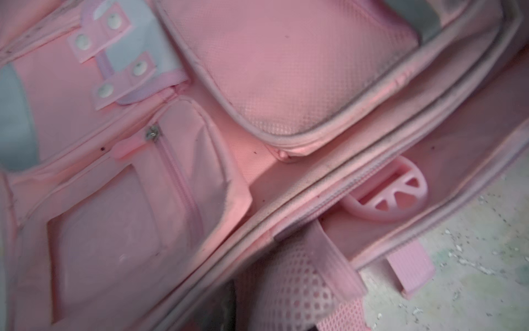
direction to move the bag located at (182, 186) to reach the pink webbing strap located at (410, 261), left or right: right
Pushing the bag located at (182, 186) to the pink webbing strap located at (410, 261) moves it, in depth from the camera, farther
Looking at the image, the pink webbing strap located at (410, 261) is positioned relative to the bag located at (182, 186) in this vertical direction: down.
